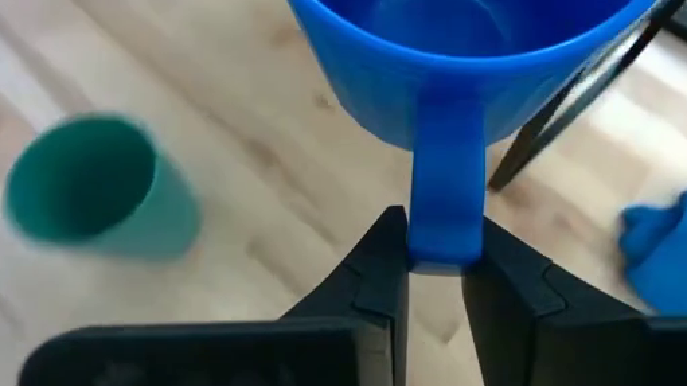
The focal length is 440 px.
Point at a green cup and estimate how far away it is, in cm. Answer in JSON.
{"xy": [97, 198], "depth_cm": 29.4}
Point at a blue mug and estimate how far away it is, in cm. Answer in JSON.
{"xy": [459, 4], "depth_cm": 16.6}
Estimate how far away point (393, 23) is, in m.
0.164
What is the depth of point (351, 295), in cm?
6.3
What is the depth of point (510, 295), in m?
0.070
